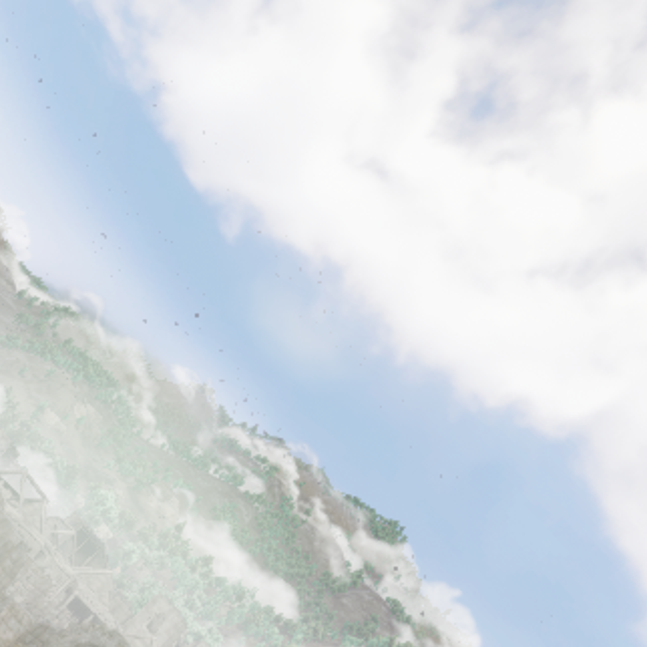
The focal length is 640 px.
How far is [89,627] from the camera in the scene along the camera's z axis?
2997 cm

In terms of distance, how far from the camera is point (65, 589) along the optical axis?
6626 centimetres

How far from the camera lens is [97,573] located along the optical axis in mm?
69481

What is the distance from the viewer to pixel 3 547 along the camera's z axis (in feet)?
75.0

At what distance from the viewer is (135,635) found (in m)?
53.1

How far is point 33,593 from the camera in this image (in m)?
47.8
